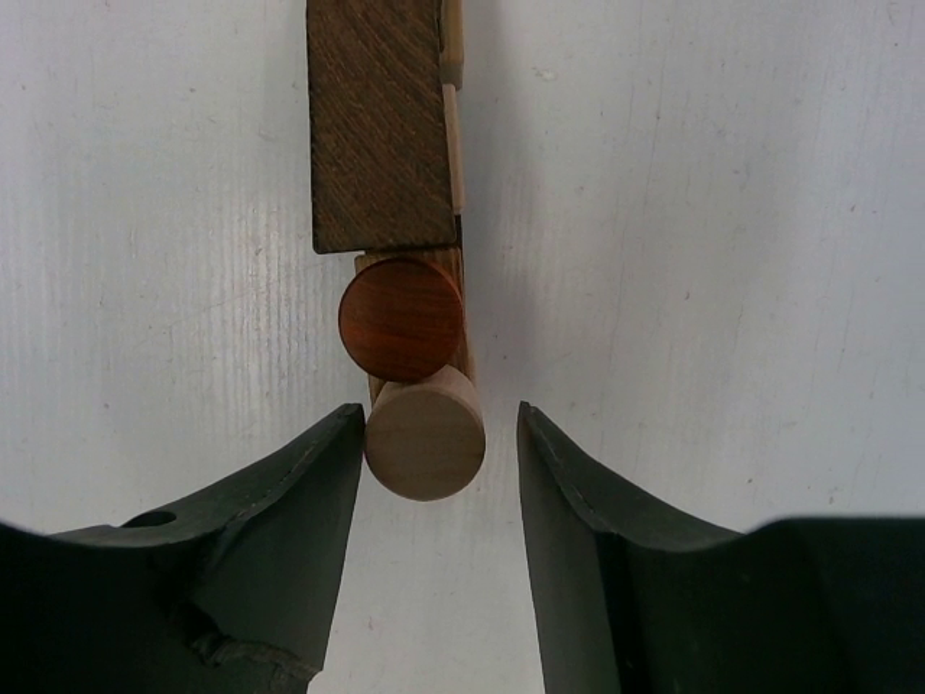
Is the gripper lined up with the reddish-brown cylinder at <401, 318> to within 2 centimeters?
No
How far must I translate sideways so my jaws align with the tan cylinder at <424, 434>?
Close to 0.3 centimeters to the left.
